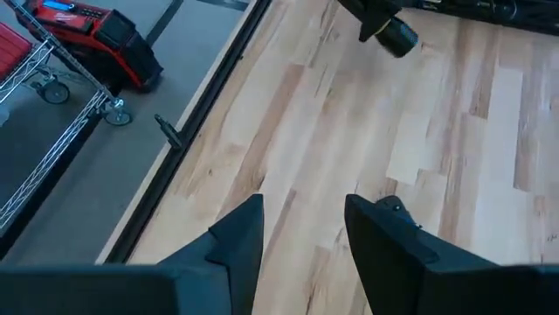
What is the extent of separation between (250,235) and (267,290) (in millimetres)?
339

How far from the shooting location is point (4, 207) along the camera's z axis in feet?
3.82

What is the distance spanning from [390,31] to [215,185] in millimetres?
357

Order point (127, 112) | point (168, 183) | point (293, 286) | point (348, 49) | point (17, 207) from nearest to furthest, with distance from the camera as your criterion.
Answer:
point (293, 286)
point (168, 183)
point (348, 49)
point (17, 207)
point (127, 112)

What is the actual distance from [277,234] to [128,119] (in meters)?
1.35

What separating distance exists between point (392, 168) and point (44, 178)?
1503mm

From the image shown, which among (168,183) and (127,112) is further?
(127,112)

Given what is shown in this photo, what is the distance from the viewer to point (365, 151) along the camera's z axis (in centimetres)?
45.9

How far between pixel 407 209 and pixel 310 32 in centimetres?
38.4

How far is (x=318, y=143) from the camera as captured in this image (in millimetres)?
470

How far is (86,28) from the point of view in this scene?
49.53 inches

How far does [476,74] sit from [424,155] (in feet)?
0.64

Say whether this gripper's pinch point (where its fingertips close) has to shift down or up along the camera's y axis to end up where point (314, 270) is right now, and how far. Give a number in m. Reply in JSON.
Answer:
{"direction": "down", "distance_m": 0.132}

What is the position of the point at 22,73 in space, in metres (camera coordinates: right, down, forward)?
(-0.997, -0.333, 1.076)

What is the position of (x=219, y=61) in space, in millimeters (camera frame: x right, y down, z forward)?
(-117, -185, 533)

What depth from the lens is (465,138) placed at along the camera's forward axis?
0.45 metres

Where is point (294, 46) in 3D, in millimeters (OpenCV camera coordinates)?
(26, -223, 557)

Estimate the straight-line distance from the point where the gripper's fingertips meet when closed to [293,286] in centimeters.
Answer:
30.8

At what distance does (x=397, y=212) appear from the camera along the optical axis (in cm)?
39.8

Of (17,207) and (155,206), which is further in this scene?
(17,207)

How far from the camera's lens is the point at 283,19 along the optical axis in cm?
58.8

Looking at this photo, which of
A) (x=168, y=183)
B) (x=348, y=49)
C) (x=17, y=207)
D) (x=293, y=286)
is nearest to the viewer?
(x=293, y=286)

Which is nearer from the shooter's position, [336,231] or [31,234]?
[336,231]

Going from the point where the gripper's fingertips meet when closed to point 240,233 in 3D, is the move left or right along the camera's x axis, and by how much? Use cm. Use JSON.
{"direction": "left", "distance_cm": 2.1}

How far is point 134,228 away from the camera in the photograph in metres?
0.41

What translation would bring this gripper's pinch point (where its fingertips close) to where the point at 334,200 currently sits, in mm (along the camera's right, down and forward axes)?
(69, 43, 318)

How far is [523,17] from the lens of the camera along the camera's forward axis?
511 mm
